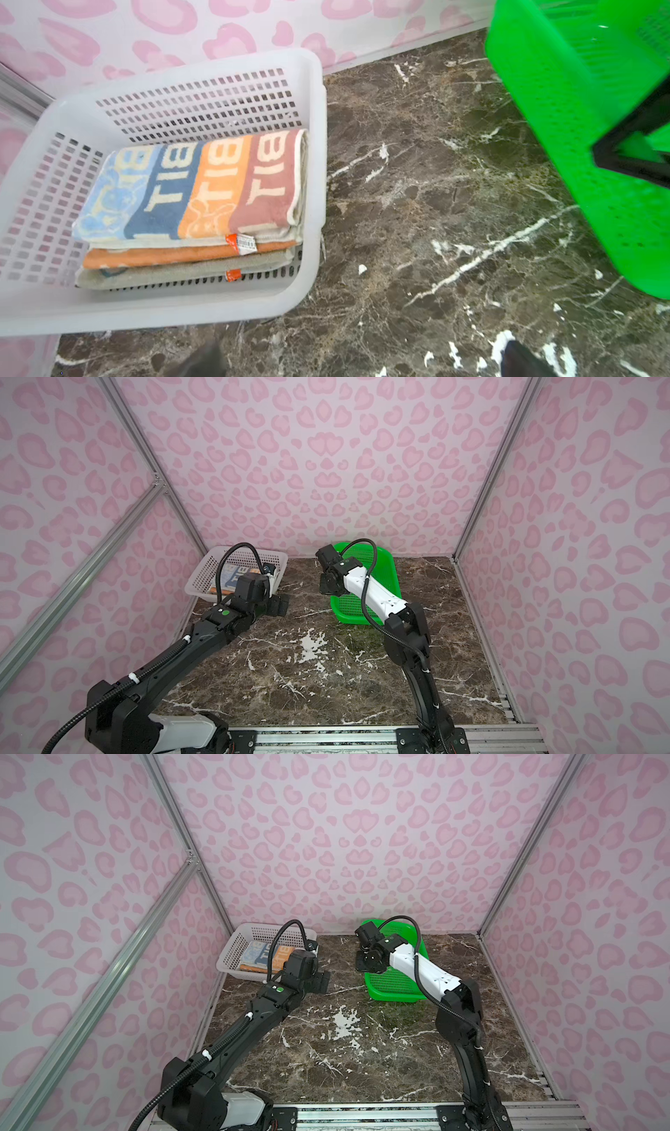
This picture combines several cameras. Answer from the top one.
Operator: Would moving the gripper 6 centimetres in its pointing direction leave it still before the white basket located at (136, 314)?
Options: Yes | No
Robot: Yes
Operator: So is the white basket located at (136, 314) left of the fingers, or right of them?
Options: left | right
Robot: left
